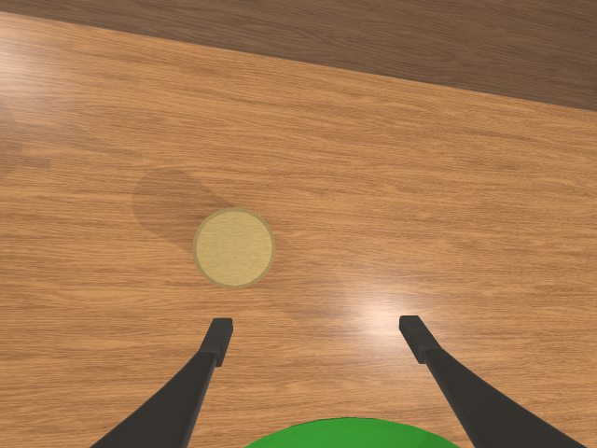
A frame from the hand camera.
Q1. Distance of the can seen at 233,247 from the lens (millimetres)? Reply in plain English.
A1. Somewhere near 268mm.

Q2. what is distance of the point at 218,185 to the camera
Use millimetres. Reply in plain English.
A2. Estimated at 374mm.

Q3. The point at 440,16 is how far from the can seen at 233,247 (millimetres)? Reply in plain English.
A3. Just about 1477mm.

